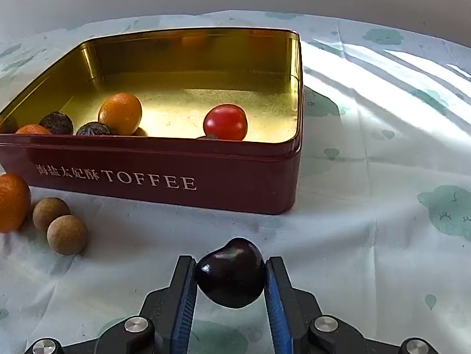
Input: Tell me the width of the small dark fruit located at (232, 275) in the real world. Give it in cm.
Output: Something like 2.6 centimetres.
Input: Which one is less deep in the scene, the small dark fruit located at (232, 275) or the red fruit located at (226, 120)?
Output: Closer: the small dark fruit
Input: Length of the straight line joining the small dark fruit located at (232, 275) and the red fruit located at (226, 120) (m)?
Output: Approximately 0.122 metres.
